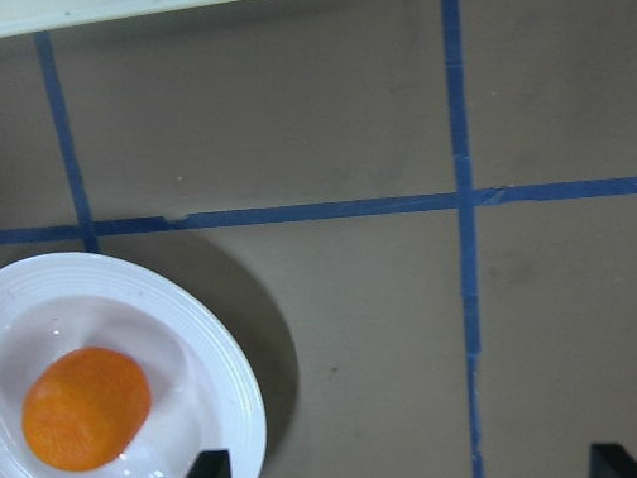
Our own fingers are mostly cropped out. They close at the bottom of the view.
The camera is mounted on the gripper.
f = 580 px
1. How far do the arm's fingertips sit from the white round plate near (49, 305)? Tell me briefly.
Estimated at 11.8 inches.
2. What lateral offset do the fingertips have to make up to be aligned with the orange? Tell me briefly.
Approximately 6.9 inches left.
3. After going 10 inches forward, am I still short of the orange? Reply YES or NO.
NO.
